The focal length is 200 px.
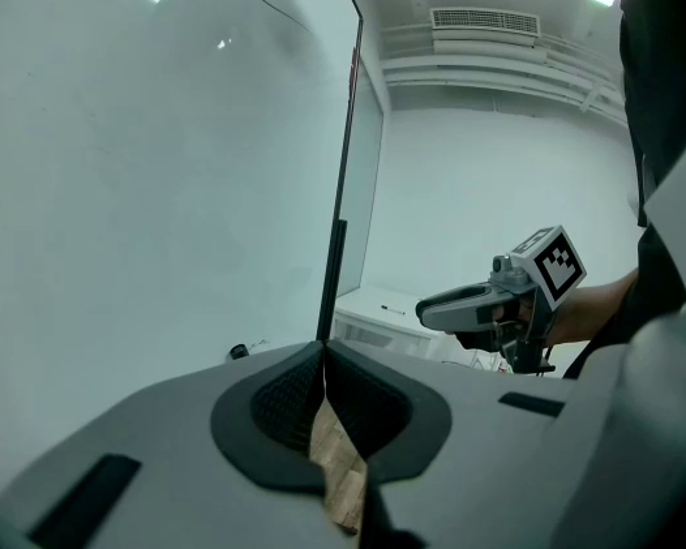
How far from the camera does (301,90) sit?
0.601 ft

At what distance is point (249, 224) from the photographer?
17.4 cm

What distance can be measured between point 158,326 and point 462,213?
194.9cm

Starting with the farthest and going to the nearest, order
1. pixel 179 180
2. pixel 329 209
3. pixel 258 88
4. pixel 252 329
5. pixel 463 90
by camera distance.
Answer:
pixel 463 90
pixel 329 209
pixel 252 329
pixel 258 88
pixel 179 180

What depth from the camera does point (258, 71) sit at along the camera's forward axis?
0.395 feet

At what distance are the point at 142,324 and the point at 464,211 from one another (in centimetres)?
197.1

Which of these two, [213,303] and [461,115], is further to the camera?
[461,115]

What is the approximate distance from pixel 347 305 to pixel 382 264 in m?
0.74

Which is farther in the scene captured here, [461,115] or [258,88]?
[461,115]

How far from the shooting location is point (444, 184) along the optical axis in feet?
5.16

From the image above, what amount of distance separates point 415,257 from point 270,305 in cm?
163.2

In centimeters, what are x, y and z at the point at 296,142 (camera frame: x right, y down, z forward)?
(-5.4, -16.2, 20.4)

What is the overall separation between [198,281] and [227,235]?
0.154 feet

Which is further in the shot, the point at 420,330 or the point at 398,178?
the point at 398,178

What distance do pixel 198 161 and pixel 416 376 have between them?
0.19 meters

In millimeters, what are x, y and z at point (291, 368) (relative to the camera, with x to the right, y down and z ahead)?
(-22, 42, 81)

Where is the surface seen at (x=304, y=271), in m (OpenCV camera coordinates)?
(-0.058, -0.003, 0.293)

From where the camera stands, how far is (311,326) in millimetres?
352

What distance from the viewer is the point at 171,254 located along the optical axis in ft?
0.36

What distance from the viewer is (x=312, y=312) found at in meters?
0.35

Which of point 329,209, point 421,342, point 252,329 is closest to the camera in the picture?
point 252,329

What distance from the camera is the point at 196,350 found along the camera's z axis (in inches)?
5.70

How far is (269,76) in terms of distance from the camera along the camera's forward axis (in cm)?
13.4
